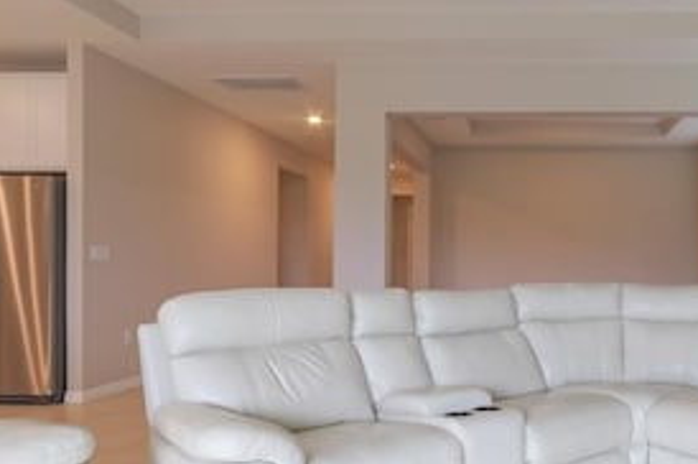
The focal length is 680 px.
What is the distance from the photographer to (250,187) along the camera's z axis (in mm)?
8579

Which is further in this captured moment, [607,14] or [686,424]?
[607,14]

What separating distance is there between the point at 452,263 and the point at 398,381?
6158 mm

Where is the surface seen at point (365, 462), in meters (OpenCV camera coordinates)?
(0.06, 0.72, 2.15)

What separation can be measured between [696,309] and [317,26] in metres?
3.36

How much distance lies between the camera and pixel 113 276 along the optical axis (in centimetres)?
608

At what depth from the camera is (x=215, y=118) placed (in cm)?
770

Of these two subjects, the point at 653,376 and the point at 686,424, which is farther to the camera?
the point at 653,376

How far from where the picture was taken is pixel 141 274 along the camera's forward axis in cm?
648

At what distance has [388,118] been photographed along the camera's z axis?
224 inches

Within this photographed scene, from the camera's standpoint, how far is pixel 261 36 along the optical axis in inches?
210

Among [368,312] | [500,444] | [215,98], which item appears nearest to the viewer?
[500,444]

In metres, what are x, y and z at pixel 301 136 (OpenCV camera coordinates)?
(-0.48, -1.17, 9.05)

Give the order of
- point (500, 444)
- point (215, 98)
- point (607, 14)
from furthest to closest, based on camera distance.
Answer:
point (215, 98), point (607, 14), point (500, 444)

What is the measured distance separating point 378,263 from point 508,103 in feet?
5.47

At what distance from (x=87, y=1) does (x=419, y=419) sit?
12.4ft

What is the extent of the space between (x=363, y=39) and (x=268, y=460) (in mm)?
3807

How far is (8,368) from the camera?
572 centimetres

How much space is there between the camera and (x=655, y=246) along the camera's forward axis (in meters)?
8.23

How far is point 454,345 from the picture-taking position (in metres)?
3.12

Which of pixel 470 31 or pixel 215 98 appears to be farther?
pixel 215 98

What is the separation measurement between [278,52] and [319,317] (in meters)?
3.19

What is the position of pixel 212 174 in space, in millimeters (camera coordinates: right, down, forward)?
(-1285, -564, 7698)
